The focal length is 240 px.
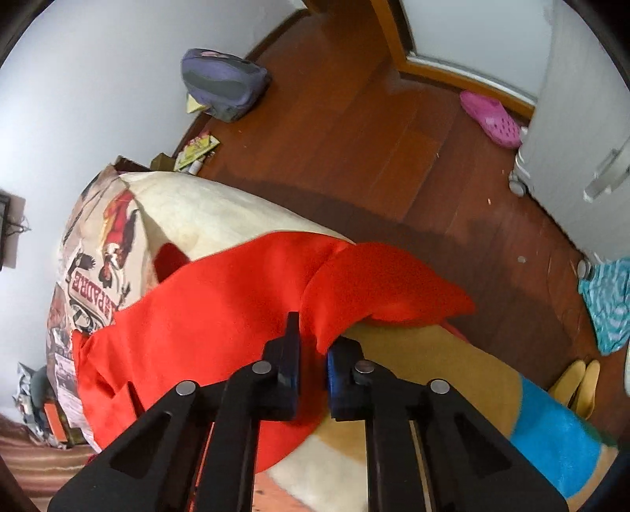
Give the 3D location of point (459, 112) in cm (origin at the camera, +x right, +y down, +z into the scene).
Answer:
(49.8, -48.8, 57.3)

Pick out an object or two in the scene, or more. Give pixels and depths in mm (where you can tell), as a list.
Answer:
- wooden floor (374, 150): 691 mm
- newspaper-print bedcover (91, 272)

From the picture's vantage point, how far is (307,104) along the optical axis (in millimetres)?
837

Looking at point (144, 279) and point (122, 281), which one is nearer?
point (144, 279)

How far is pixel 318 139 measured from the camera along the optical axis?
78.7cm

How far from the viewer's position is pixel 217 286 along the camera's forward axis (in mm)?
147

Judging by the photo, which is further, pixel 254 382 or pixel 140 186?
pixel 140 186

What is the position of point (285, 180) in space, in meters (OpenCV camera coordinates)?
(-0.079, -0.282, 0.822)

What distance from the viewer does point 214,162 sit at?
1.03 metres

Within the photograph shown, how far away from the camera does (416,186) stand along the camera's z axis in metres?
0.62

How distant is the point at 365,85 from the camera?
737mm

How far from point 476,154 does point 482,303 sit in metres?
0.43

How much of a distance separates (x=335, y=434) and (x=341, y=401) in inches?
1.92

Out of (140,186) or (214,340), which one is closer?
(214,340)

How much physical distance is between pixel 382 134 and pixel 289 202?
391 millimetres

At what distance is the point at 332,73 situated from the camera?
814 millimetres

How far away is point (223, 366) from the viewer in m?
0.12

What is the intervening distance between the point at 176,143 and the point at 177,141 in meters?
0.01
